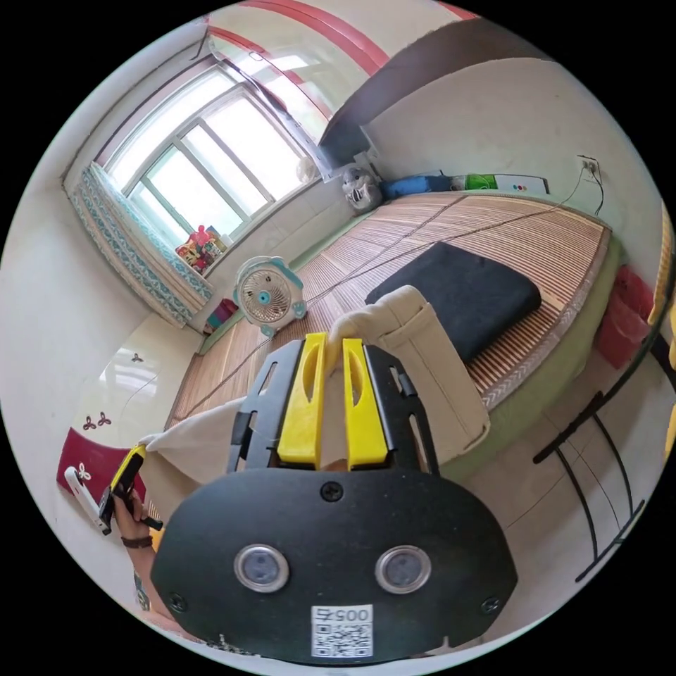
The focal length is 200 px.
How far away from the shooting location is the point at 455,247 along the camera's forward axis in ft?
1.65

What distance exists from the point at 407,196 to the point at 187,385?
7.849 feet

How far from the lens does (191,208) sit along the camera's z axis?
1516mm

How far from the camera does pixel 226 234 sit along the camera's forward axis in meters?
1.63

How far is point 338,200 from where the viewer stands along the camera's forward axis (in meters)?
1.66

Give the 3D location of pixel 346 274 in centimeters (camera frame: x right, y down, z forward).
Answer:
(2.8, -34.1, 95.9)

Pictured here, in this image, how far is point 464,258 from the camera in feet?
1.53

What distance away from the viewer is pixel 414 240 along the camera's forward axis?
0.78m

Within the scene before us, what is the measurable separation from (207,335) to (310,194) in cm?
190.3

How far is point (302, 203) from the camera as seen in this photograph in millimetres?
1636

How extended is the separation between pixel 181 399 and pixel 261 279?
124.5cm

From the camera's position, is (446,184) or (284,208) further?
(284,208)

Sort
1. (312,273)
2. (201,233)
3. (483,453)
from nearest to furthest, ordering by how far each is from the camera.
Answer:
(483,453), (312,273), (201,233)

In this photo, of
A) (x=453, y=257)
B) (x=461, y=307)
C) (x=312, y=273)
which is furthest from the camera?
(x=312, y=273)

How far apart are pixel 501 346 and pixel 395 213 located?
1194mm

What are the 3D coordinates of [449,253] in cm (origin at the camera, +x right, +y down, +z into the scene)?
(33.0, -26.6, 50.9)

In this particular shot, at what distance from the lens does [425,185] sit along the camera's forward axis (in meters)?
1.04

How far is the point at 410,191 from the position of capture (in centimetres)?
120.3

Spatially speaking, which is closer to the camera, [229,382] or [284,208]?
[229,382]

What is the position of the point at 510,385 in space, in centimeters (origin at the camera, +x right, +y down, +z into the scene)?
(32.1, 8.2, 28.3)

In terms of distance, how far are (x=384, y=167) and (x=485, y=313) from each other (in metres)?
2.01

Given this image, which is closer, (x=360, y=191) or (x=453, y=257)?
(x=453, y=257)

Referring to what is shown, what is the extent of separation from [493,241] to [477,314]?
38.6 cm
